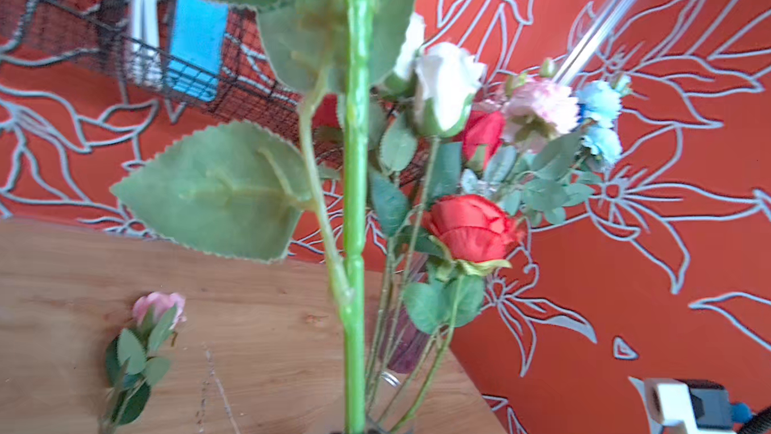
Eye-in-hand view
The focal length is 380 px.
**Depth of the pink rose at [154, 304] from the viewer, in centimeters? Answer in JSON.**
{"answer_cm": 48.2}

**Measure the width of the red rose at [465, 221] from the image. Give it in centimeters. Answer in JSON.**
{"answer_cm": 7.0}

